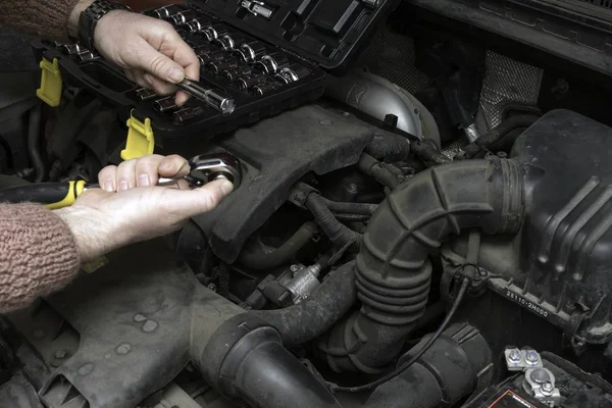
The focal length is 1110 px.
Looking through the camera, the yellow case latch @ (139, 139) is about 1.4 metres away.
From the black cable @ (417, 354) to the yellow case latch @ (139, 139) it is 0.4 metres.
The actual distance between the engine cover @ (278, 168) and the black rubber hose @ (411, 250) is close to 0.2 metres.
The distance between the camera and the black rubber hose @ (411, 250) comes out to 1.2 metres.
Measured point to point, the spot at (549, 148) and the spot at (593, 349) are 0.2 metres apart.
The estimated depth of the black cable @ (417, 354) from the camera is 1.2 metres.
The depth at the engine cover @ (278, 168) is 1.3 metres.
